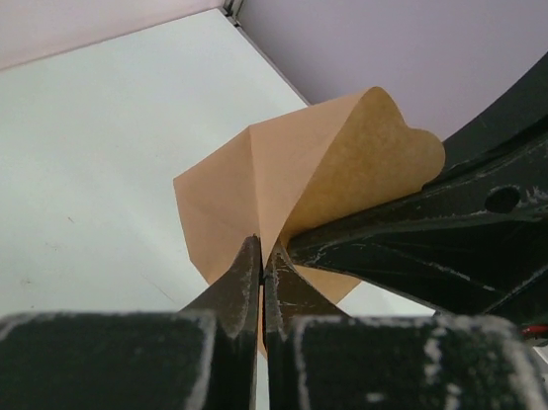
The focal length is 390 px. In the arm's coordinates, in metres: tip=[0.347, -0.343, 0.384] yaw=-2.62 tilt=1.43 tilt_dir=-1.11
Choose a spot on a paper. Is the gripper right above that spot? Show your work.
Paper: at (315, 165)
Spot straight below the gripper: (263, 246)
Error right in the picture: about 0.004 m
Error up in the picture: about 0.016 m
Picture right, in the arm's axes = (cos(yaw), sin(yaw)) = (cos(-2.62), sin(-2.62)) = (-0.867, -0.498)
Picture up, in the arm's axes = (-sin(yaw), cos(yaw)) = (0.498, -0.867)
Move = error right * picture right + error up * picture up = 0.004 * (-0.867, -0.498) + 0.016 * (0.498, -0.867) = (0.004, -0.016) m
Goal = tip + move = (0.347, -0.343) + (0.004, -0.016) = (0.351, -0.359) m
Distance to move = sqrt(0.004^2 + (-0.016)^2) = 0.016 m
Lined up (within 0.02 m)? 0.016 < 0.02, so yes
